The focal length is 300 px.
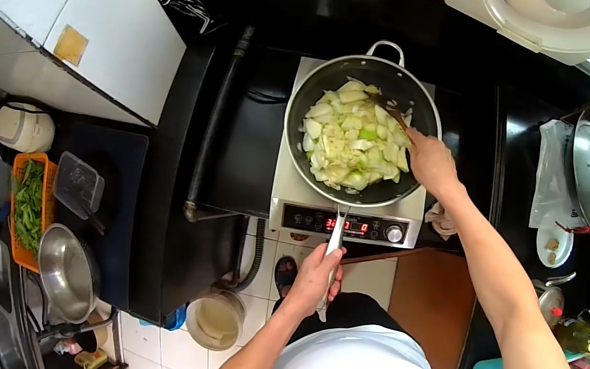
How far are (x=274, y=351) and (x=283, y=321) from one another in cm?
5.3

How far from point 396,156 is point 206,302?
1.094 metres

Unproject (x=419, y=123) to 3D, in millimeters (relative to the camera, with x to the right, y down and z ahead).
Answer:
(282, -142, 620)

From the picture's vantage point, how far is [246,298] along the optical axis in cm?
139.0

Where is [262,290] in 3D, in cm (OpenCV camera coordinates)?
(-17.5, 51.4, 137.7)

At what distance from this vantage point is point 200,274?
120.6cm

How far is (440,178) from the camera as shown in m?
0.427

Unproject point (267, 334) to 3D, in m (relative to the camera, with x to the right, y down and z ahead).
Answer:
(-0.053, 0.231, 0.415)

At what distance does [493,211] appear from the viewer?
606 mm

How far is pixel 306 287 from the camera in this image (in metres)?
0.460

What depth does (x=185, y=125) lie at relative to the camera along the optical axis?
64.6cm

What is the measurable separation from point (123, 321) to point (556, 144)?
2.134 meters

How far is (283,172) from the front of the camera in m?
0.660

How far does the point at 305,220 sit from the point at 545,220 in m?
0.626

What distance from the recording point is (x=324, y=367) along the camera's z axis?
348 mm

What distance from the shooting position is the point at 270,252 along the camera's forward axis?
1.420m
